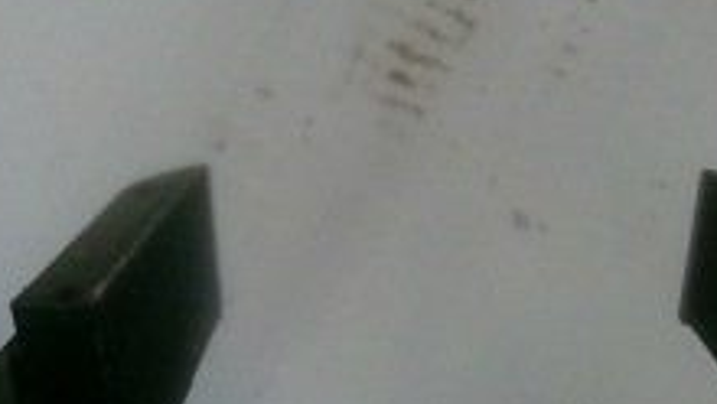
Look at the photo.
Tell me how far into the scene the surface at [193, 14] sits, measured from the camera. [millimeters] 316 mm
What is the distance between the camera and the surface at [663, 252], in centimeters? 29.7 cm
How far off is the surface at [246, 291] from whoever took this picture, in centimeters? 32.6 cm
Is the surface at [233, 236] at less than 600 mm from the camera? yes
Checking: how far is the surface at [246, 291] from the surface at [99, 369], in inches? 10.0 in
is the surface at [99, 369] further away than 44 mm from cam yes
